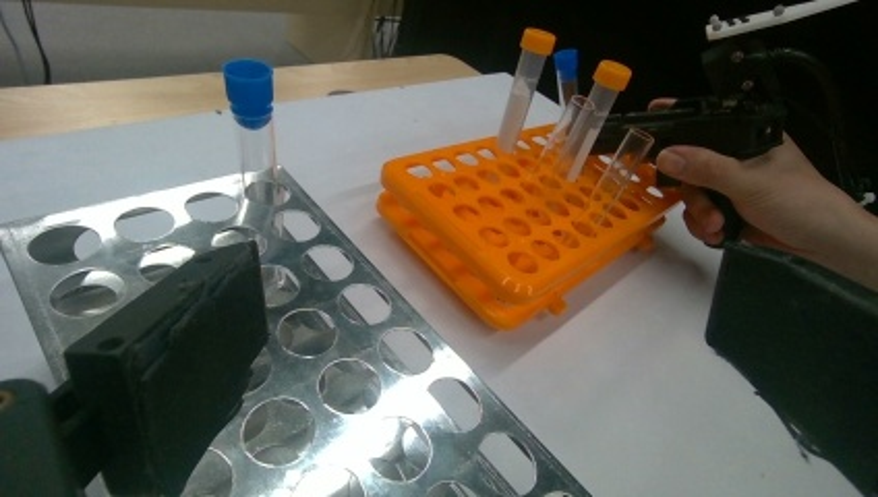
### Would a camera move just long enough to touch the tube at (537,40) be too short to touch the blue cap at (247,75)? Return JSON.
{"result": "no"}

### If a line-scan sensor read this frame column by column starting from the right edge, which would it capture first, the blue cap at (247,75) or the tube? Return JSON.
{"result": "the tube"}

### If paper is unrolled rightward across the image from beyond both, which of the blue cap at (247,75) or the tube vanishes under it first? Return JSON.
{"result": "the blue cap"}

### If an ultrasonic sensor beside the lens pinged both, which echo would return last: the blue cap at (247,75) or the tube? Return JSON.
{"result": "the tube"}

